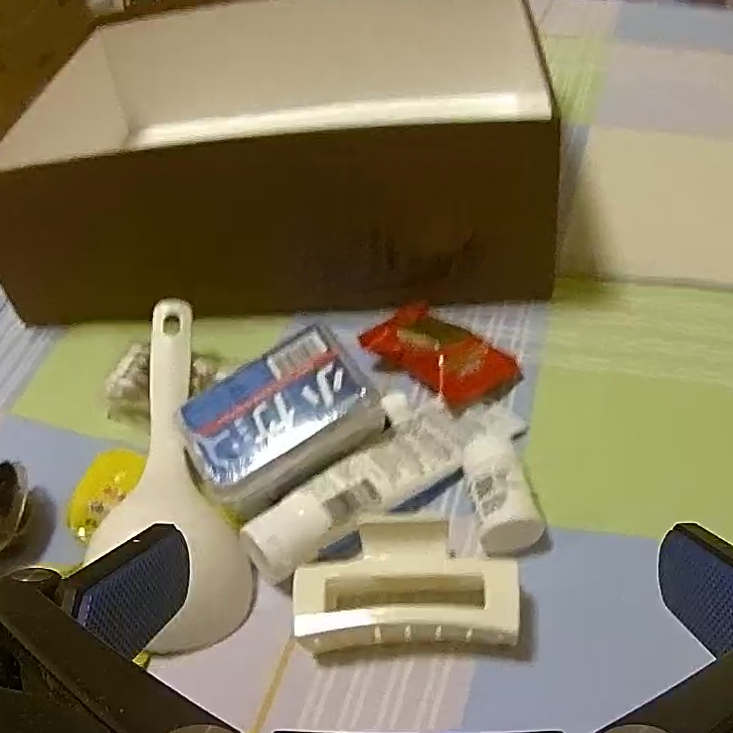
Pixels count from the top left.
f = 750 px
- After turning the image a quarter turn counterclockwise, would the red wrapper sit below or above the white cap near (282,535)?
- Above.
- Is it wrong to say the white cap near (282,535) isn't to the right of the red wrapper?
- No.
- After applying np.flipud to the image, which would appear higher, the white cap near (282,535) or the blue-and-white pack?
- The white cap.
